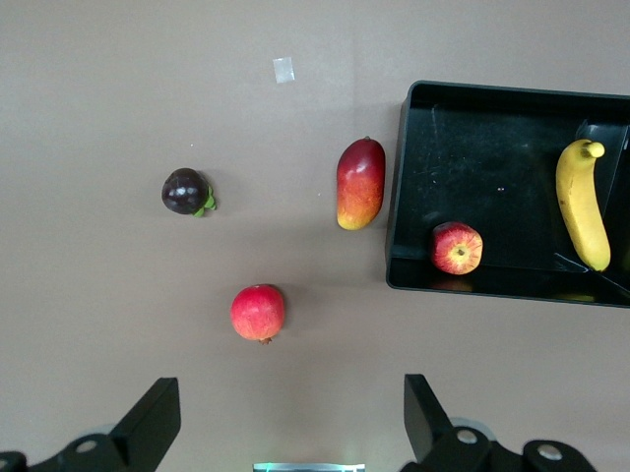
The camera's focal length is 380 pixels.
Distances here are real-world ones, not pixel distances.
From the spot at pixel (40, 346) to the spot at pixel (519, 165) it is 80 centimetres.
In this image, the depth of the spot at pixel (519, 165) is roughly 52 centimetres.
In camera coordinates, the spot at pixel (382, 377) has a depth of 62 centimetres.
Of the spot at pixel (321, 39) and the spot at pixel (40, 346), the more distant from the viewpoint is the spot at pixel (40, 346).
